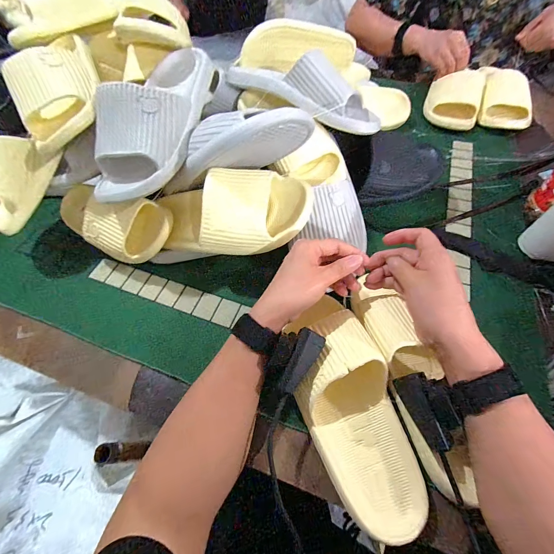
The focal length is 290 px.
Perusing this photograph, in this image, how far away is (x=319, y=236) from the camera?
0.404 m

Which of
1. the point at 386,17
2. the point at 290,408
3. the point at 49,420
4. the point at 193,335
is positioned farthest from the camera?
the point at 386,17

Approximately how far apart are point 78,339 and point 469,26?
104.1 cm

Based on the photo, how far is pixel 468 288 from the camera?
0.420 meters

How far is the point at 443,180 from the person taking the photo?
0.548 metres

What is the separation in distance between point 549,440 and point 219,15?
4.195ft

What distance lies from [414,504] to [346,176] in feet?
1.321

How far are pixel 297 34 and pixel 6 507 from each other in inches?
37.23

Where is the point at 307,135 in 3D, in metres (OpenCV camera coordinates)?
(0.037, -0.172, 0.350)

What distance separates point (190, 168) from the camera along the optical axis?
377 millimetres

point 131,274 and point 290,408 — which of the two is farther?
point 131,274

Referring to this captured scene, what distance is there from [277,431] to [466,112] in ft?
2.355

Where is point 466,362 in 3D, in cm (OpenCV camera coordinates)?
(17.5, 7.9, 26.7)

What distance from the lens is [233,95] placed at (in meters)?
0.506

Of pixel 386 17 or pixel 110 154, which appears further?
pixel 386 17

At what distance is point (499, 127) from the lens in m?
0.622

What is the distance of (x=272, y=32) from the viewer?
52.2 centimetres

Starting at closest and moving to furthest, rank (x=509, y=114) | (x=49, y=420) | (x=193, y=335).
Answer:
(x=193, y=335) → (x=49, y=420) → (x=509, y=114)

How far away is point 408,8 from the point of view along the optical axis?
724 millimetres

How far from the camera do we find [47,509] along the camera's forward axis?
47.6 centimetres

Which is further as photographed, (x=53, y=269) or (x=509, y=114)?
(x=509, y=114)

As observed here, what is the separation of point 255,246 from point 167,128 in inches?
7.32

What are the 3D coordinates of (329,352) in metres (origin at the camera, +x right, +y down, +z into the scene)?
(0.058, 0.083, 0.317)
